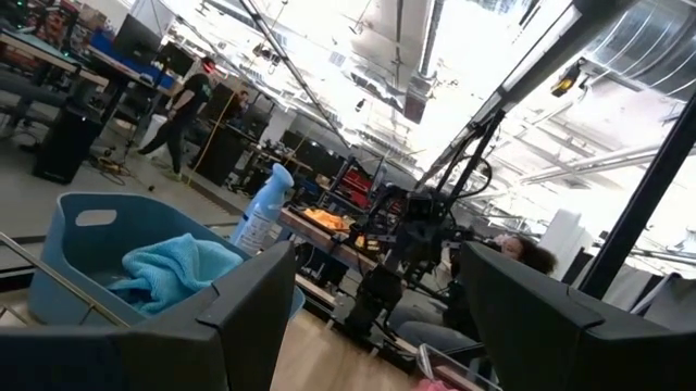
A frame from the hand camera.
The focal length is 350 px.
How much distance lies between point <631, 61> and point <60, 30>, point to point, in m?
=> Roughly 4.68 metres.
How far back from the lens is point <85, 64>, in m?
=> Roughly 3.35 metres.
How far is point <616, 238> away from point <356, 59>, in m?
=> Roughly 5.64 metres.
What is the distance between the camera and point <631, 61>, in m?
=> Roughly 2.21 metres.
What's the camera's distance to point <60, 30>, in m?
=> Roughly 3.28 metres.
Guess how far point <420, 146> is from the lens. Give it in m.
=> Roughly 5.74 metres.
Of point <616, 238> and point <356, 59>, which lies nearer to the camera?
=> Point <616, 238>.
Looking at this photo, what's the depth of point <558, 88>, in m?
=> Roughly 3.37 metres.
